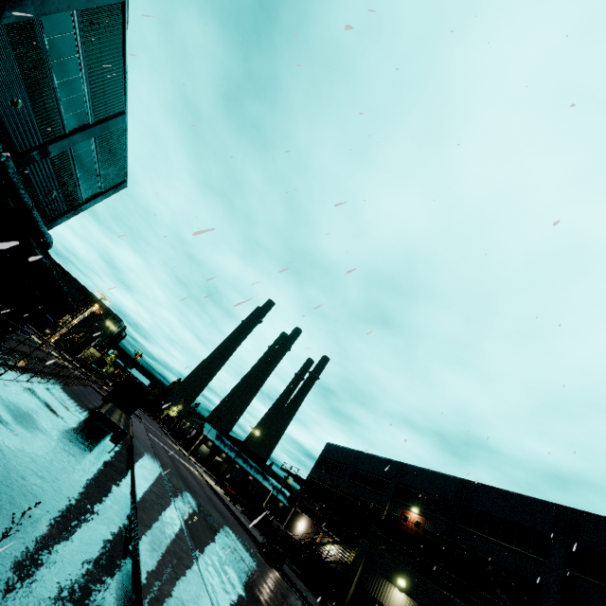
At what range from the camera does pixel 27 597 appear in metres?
4.84

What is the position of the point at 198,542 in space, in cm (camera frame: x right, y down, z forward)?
(-478, 1092, 1384)

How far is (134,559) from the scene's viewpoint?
25.2 ft

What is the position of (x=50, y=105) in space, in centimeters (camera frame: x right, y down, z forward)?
(-1349, -1056, 1620)

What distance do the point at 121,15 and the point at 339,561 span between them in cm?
4139

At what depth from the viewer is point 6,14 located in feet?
38.2

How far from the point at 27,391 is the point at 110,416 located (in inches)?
149

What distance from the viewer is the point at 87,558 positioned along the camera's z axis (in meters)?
6.94

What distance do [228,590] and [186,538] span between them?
7.85 feet

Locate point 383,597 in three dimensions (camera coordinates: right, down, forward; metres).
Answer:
(5.24, 19.07, 19.59)

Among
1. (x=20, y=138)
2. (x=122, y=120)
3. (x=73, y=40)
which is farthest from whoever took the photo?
(x=122, y=120)

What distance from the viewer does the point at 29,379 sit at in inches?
619

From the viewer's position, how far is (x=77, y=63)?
1566cm

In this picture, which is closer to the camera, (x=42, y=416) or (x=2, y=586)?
(x=2, y=586)

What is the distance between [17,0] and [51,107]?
5556 mm

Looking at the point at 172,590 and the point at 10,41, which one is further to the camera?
the point at 10,41

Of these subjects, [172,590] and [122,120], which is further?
[122,120]

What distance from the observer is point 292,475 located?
44844mm

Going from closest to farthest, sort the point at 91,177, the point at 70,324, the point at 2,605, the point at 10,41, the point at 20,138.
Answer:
the point at 2,605
the point at 10,41
the point at 20,138
the point at 91,177
the point at 70,324

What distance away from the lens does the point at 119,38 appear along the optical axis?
16156mm

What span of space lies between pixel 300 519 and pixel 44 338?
56277 mm

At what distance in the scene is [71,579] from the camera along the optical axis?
5.92m

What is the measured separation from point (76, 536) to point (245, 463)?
81059mm
